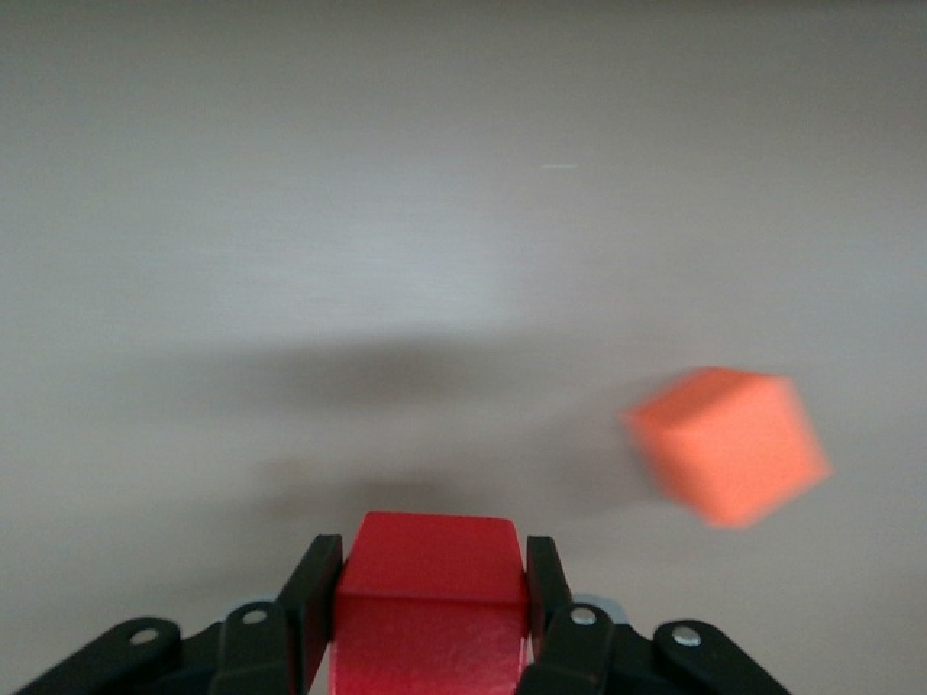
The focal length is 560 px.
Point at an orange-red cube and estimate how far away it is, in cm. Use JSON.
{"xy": [726, 437], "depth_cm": 23.5}
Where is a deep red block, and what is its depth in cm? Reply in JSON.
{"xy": [432, 590], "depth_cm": 13.9}
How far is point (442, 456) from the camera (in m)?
0.271
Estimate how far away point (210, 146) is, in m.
0.247
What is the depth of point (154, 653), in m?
0.101
